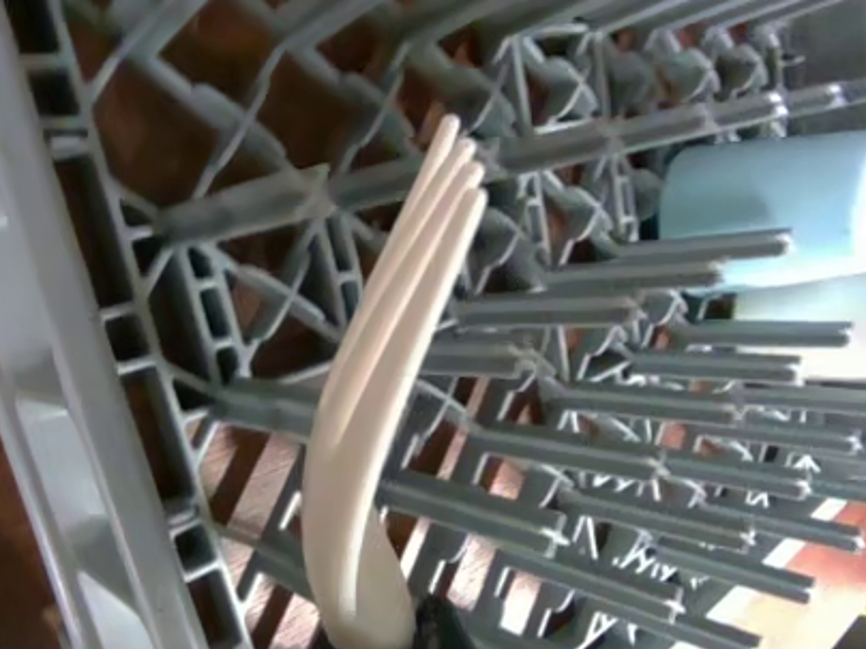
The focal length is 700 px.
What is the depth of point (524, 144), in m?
0.227
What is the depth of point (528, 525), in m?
0.204
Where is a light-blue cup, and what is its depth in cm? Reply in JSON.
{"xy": [822, 185], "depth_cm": 28.6}
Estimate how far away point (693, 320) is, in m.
0.385
